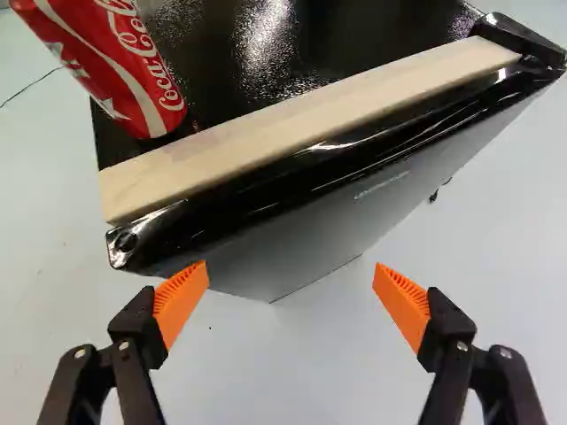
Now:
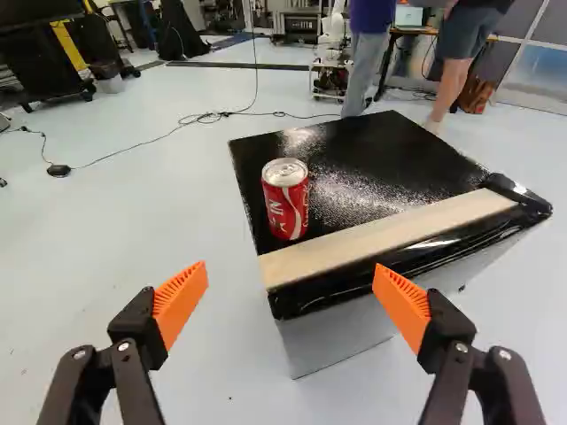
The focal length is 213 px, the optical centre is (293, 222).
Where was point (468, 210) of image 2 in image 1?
[448, 66]
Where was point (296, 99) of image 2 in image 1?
out of view
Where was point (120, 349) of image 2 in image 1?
on the gripper
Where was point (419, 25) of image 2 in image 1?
out of view
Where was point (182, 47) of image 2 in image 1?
out of view
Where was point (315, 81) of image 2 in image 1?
out of view
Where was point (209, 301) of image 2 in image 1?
hidden
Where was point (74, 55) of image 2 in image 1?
out of view
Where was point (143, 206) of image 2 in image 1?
[74, 151]
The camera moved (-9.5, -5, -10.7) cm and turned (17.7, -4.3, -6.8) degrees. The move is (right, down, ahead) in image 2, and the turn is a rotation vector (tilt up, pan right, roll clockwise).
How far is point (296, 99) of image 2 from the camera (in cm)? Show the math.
Match in image 1: out of view, so can't triangulate
Depth by eye ≈ 283.1 cm
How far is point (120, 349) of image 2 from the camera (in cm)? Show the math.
Match in image 1: it moves with the camera, so can't triangulate
Depth by eye ≈ 10.0 cm
